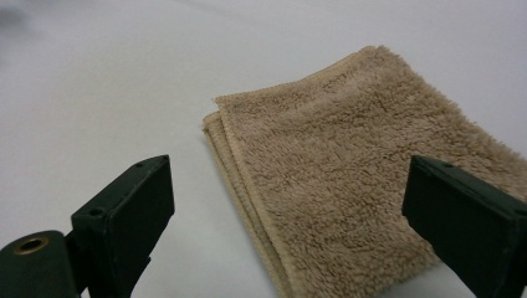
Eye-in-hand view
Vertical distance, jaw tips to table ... 4 centimeters.
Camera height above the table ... 14 centimeters.
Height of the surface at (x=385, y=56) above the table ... 2 centimeters.
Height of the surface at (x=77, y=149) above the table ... 0 centimeters.
